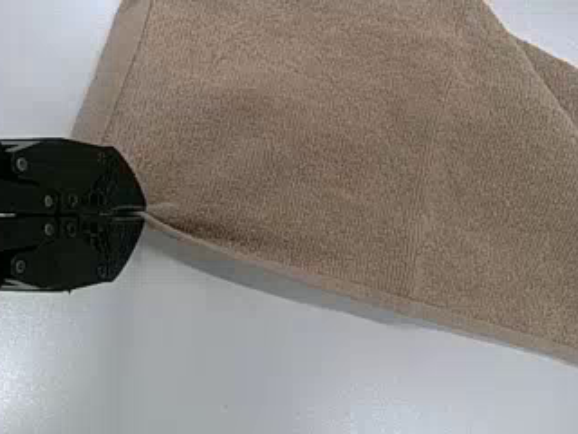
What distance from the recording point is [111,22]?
0.209m

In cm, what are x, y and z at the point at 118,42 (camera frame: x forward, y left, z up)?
(20.8, 9.4, 9.5)

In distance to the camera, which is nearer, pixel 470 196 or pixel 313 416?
pixel 313 416

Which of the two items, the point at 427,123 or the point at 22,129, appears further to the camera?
the point at 427,123

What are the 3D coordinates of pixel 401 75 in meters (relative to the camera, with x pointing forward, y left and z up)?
(0.246, -0.070, 0.088)

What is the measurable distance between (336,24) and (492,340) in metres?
0.214

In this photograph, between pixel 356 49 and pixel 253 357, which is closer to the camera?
pixel 253 357

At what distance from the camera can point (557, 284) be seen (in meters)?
0.249

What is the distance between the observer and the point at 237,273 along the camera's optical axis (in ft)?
0.679

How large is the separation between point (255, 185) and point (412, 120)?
4.27 inches

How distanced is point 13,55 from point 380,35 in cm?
20.9

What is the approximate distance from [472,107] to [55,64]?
244mm

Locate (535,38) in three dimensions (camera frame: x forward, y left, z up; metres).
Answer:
(0.274, -0.169, 0.123)

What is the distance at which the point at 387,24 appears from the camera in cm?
24.9

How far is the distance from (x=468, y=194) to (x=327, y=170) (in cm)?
9.3

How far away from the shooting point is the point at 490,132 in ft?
0.823

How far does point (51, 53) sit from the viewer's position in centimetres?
19.8

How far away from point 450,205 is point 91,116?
210 mm

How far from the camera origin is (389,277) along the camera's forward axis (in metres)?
0.224

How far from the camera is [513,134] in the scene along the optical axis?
25.1cm

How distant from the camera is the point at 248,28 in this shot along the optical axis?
229mm
